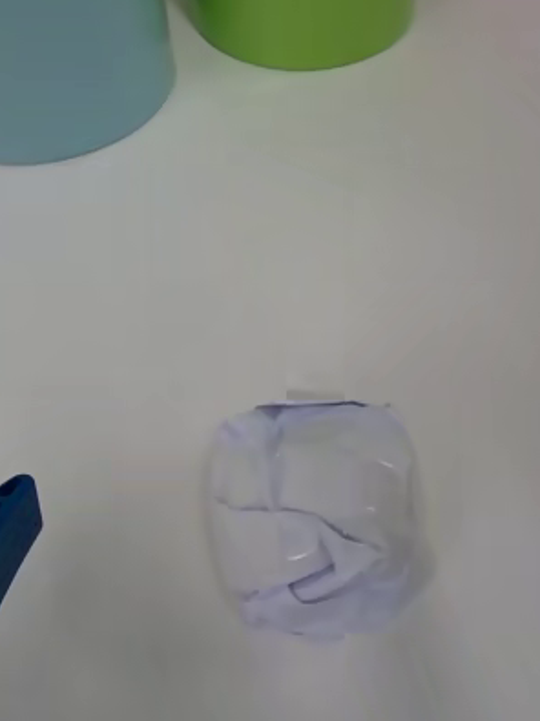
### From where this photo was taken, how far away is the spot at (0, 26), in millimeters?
Around 318 millimeters.

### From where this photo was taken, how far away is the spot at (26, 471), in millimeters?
Around 288 millimeters.

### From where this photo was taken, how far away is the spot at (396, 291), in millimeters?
Around 326 millimeters.

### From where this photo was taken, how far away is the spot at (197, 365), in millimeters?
Around 310 millimeters.

